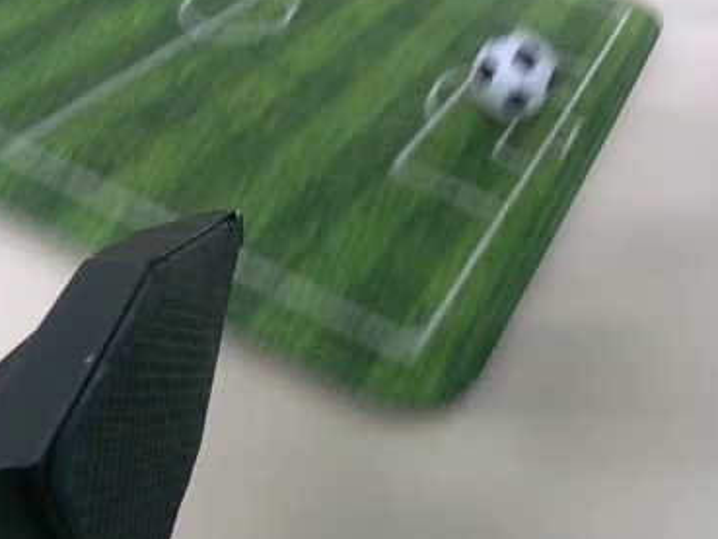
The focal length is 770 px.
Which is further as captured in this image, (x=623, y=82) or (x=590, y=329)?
(x=623, y=82)

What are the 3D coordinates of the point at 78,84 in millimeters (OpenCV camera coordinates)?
(-72, -48, 202)

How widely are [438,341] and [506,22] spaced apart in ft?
0.45

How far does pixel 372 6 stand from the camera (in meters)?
0.24

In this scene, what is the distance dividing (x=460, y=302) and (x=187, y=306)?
0.269ft

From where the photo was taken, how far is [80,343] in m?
0.07

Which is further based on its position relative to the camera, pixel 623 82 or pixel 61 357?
pixel 623 82

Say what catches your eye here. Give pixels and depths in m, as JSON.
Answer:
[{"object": "ball", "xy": [512, 74], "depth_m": 0.212}, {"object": "mat", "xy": [115, 94], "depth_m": 0.200}]

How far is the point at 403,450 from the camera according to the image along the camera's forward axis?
5.54 inches

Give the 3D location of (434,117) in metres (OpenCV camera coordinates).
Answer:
(0.021, -0.041, 0.204)

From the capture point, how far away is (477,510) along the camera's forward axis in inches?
5.13

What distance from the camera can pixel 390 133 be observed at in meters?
0.20

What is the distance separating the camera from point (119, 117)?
194 millimetres

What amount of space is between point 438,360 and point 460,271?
2.5cm

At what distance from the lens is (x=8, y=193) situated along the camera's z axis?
6.85 inches

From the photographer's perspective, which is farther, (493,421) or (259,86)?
(259,86)

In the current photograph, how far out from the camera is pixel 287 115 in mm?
199

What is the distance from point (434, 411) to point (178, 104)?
4.19 inches
